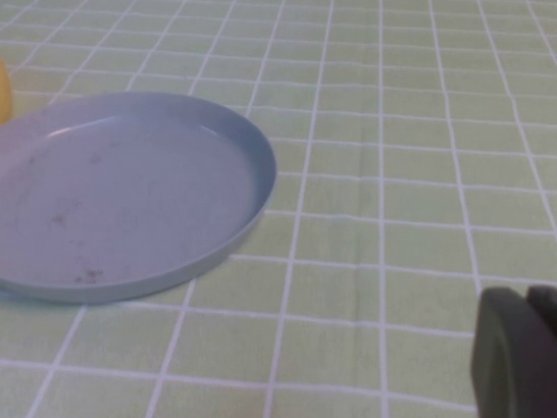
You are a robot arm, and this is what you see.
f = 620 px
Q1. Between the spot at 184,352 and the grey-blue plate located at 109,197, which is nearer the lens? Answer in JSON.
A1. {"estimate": "spot at 184,352"}

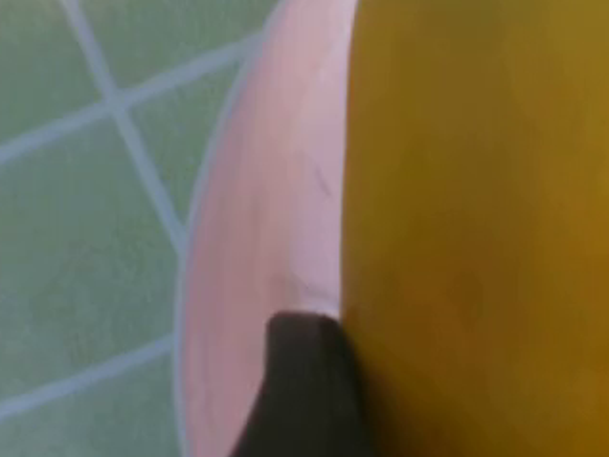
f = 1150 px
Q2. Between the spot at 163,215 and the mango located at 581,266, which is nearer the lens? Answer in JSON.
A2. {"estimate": "mango located at 581,266"}

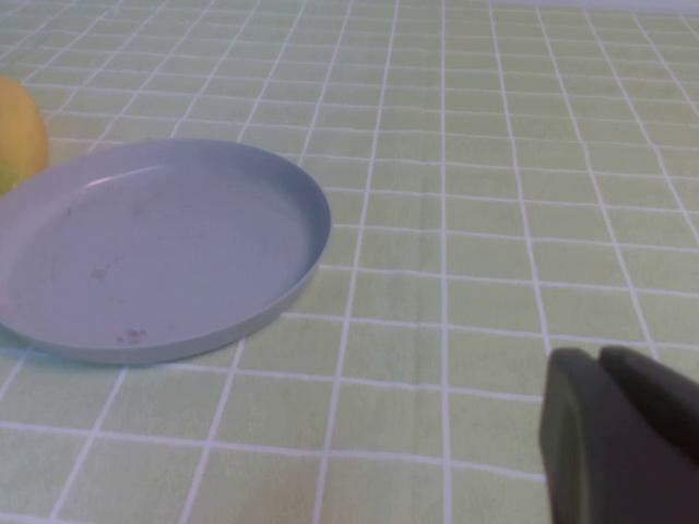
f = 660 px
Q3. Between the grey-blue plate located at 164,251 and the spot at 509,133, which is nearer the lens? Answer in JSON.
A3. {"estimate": "grey-blue plate located at 164,251"}

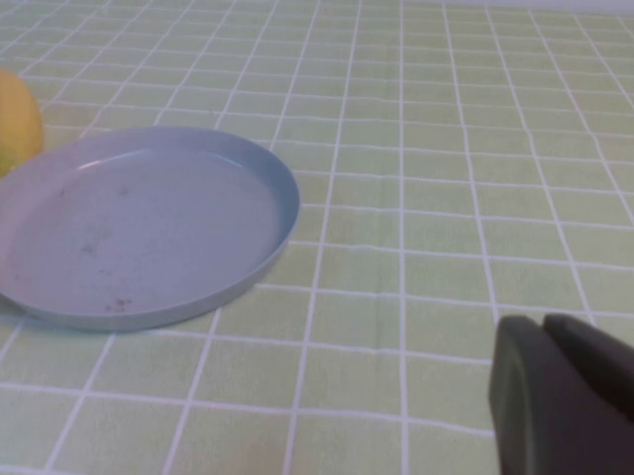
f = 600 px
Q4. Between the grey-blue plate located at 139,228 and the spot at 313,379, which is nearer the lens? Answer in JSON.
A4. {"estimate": "spot at 313,379"}

